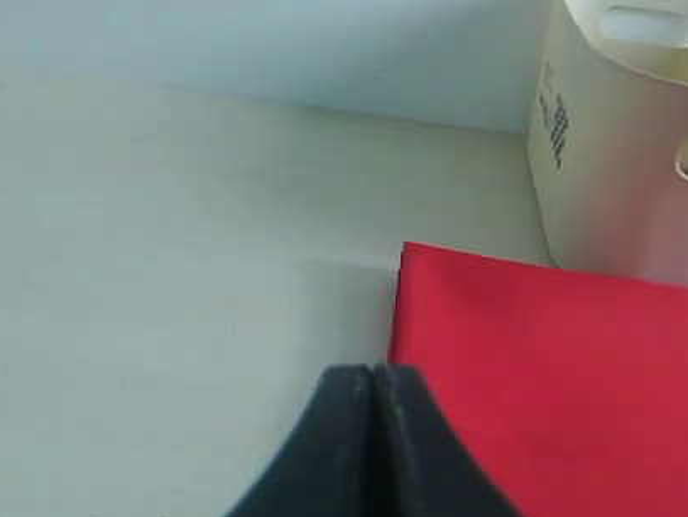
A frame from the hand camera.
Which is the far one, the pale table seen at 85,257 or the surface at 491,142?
The surface at 491,142

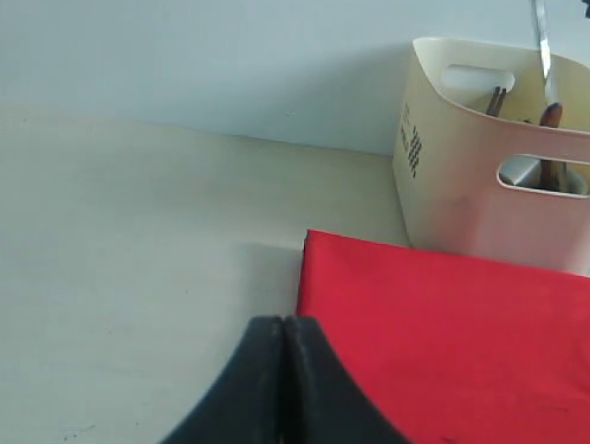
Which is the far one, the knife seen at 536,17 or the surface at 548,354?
The knife seen at 536,17

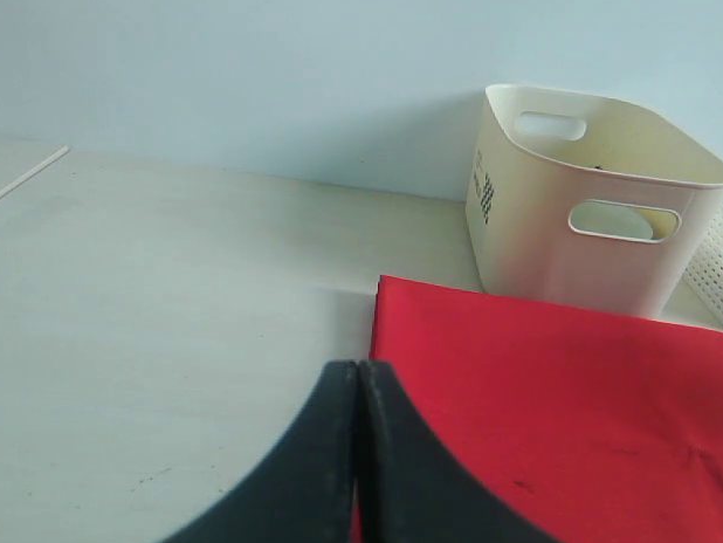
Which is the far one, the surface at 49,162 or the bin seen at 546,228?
The surface at 49,162

